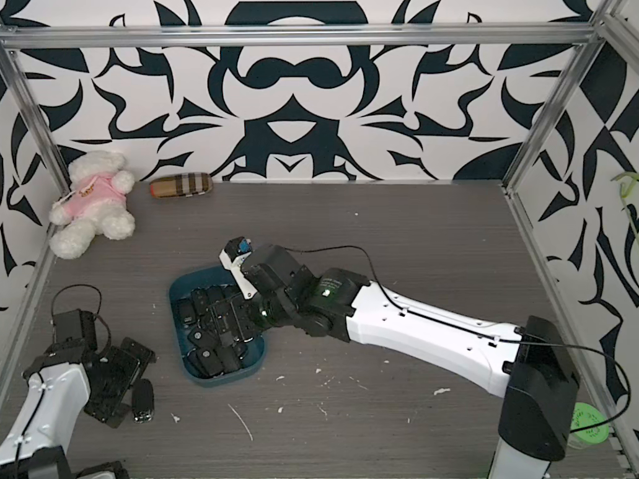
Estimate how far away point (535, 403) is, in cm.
43.6
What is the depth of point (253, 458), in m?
0.820
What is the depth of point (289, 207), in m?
1.219
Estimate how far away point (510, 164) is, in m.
1.232
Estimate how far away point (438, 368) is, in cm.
52.4
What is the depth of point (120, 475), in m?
0.681
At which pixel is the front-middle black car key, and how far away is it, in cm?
(188, 312), 96.2 cm
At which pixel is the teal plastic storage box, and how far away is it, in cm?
(185, 281), 96.7 cm
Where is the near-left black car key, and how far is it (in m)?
(142, 401), 0.864 m
